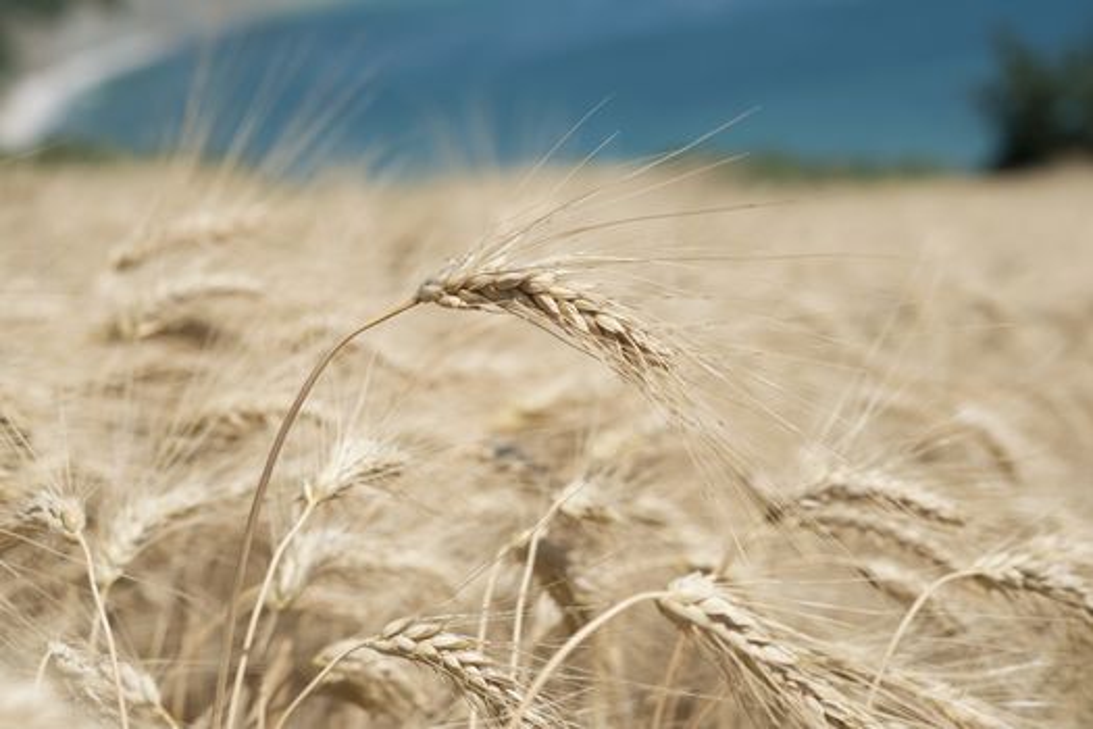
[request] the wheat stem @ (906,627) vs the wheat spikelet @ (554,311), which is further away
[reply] The wheat stem
